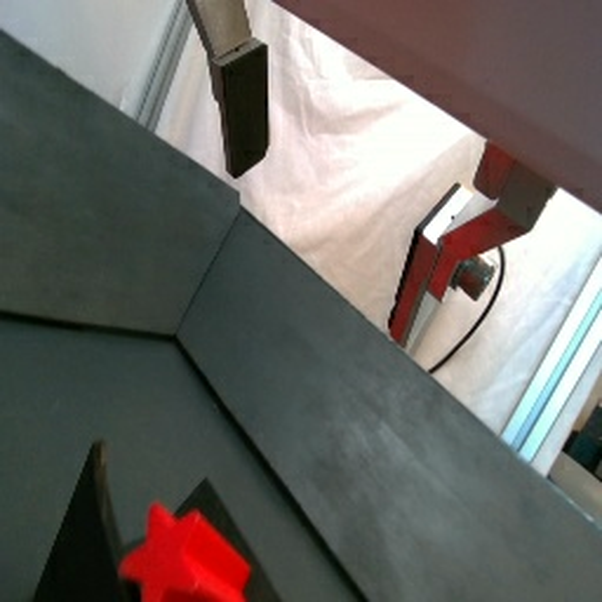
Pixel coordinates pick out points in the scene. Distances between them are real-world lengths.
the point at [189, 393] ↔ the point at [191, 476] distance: 10.6 cm
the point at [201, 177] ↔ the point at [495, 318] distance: 44.8 cm
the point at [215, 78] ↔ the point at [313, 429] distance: 32.1 cm
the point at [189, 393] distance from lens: 41.7 cm
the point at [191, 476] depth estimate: 32.2 cm
